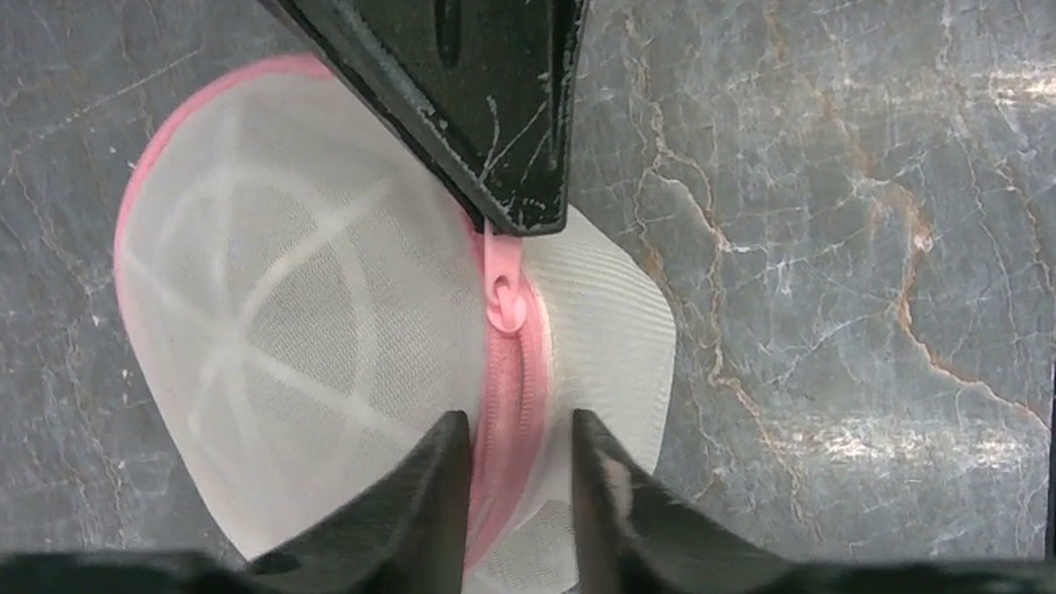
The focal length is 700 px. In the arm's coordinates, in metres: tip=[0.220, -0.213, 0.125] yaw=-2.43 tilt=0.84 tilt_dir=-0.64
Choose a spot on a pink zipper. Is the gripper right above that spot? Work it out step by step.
Pink zipper: pixel (509, 434)
Going straight down, the gripper lands at: (518, 425)
Error right in the picture ≈ -0.001 m
Error up in the picture ≈ -0.001 m
Picture right, in the arm's axes = (cos(yaw), sin(yaw)) = (cos(-2.43), sin(-2.43)) = (-0.757, -0.653)
Picture up, in the arm's axes = (-sin(yaw), cos(yaw)) = (0.653, -0.757)
Move = error right * picture right + error up * picture up = -0.001 * (-0.757, -0.653) + (-0.001) * (0.653, -0.757) = (0.000, 0.001) m
New position = tip + move = (0.220, -0.213) + (0.000, 0.001) = (0.220, -0.212) m
Length of the move = sqrt(0.000^2 + 0.001^2) = 0.001 m
Lined up (within 0.02 m)? 0.001 < 0.02, so yes
